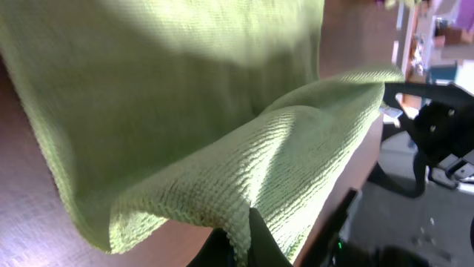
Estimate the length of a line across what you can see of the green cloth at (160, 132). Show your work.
True span ≈ 21.4 cm
Edges: (35, 132), (365, 132)
Span in pixels = 365 − 35 = 330 px
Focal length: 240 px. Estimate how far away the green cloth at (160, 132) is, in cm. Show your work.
Distance from the camera = focal length × true span / span in pixels = 240 × 21.4 / 330 = 15.6 cm
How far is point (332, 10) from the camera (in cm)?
34.2
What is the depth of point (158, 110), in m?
0.154
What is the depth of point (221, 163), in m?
0.102
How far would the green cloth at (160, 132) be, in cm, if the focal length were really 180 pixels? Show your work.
Distance from the camera = focal length × true span / span in pixels = 180 × 21.4 / 330 = 11.7 cm
